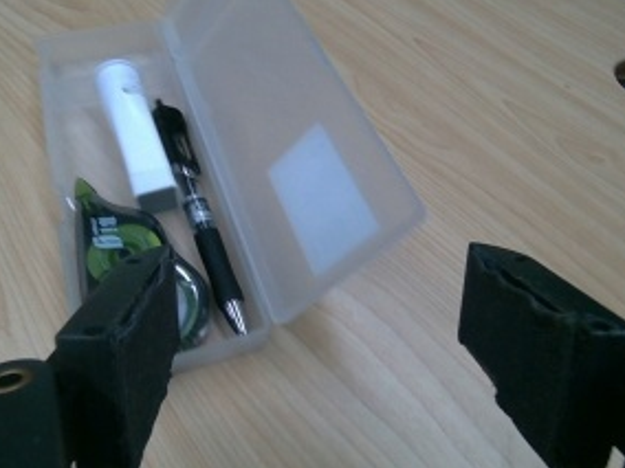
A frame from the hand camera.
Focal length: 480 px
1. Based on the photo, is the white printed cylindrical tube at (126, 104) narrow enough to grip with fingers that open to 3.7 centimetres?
Yes.
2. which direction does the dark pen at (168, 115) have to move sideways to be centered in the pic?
Right.
